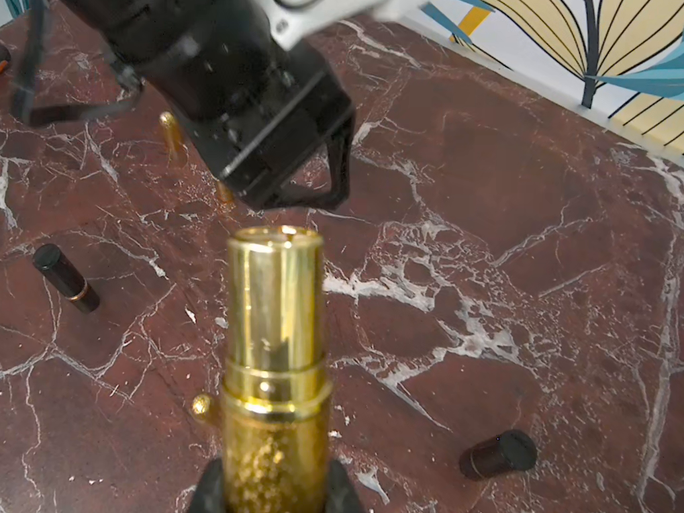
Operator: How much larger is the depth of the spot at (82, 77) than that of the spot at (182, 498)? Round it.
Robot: 0.17 meters.
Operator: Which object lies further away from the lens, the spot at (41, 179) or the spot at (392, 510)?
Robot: The spot at (41, 179).
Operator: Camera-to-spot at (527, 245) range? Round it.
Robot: 0.43 meters.
